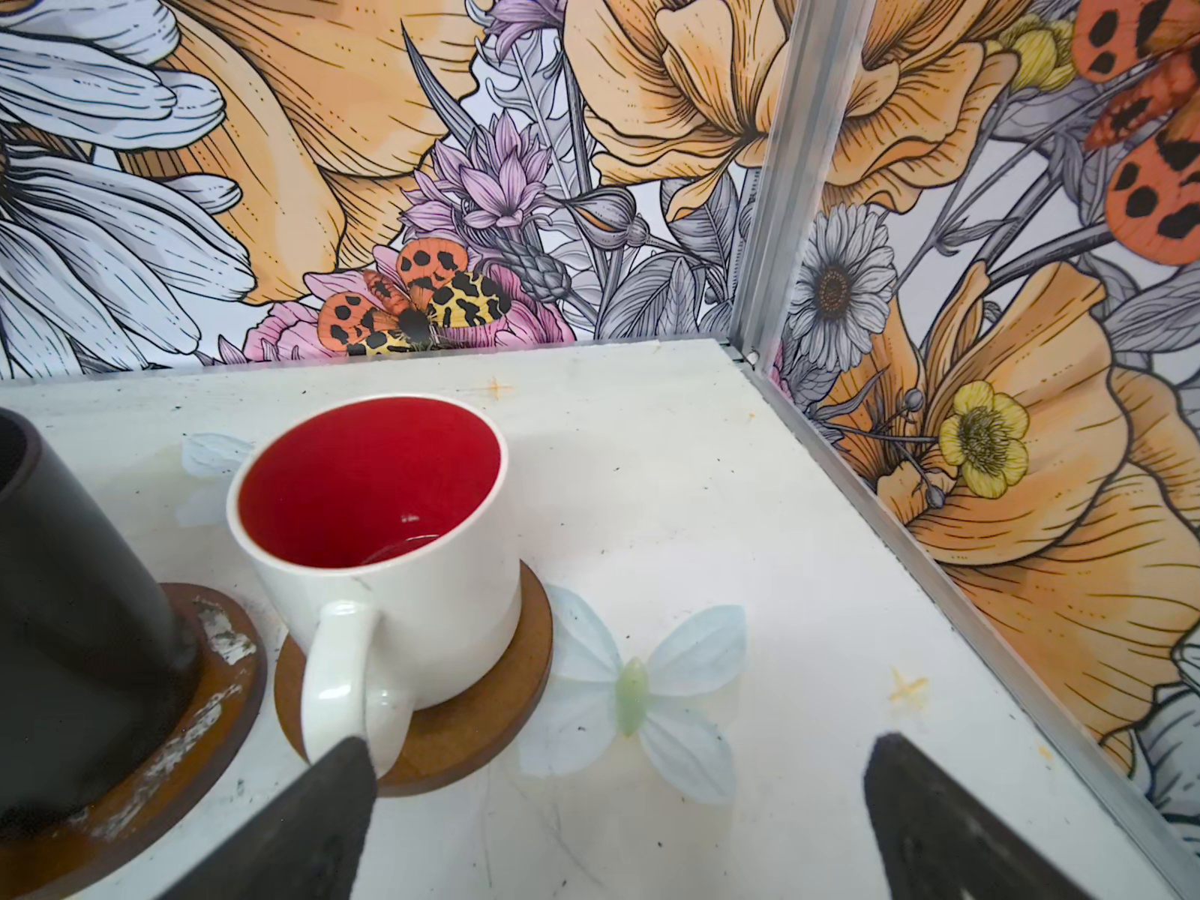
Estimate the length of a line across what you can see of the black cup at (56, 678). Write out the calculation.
Physical span ≈ 10.5 cm
Edges: (56, 818), (57, 456)
Apparent span = √((57 - 56)² + (818 - 456)²) = 362 px
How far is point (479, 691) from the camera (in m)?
0.20
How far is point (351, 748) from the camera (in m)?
0.09
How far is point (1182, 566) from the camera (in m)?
0.22
